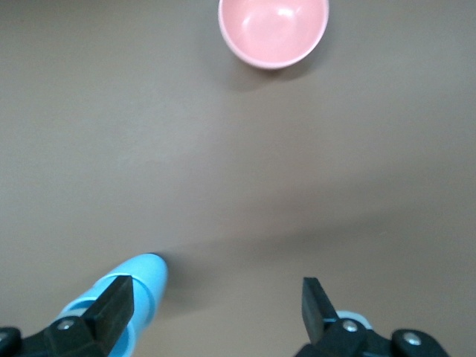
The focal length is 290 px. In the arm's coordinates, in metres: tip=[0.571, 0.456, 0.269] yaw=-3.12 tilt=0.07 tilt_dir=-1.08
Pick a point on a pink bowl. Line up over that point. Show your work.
Pink bowl: pixel (271, 33)
Spot straight below the gripper: (236, 209)
Offset right in the picture ≈ 0.053 m
Offset up in the picture ≈ 0.249 m
Picture right, in the arm's axes = (cos(yaw), sin(yaw)) = (cos(-3.12), sin(-3.12)) = (-1.000, -0.022)
Picture up, in the arm's axes = (-sin(yaw), cos(yaw)) = (0.022, -1.000)
Move = offset right × picture right + offset up × picture up = 0.053 × (-1.000, -0.022) + 0.249 × (0.022, -1.000) = (-0.048, -0.250) m
New position = tip + move = (0.571, 0.456) + (-0.048, -0.250) = (0.523, 0.206) m
Distance to move = √((-0.048)² + (-0.250)²) = 0.255 m
Lined up already (within 0.02 m)? 0.255 ≥ 0.02, so no
